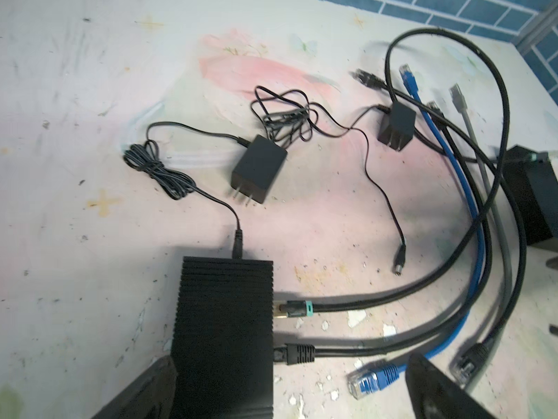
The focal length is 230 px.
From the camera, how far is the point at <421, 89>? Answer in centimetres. 39.0 centimetres.
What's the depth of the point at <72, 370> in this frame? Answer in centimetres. 14.8 centimetres.
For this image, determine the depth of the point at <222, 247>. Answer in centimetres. 20.3 centimetres.
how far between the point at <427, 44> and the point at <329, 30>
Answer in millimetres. 213 millimetres.
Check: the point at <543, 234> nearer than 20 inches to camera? Yep.
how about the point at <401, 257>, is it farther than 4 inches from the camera Yep.
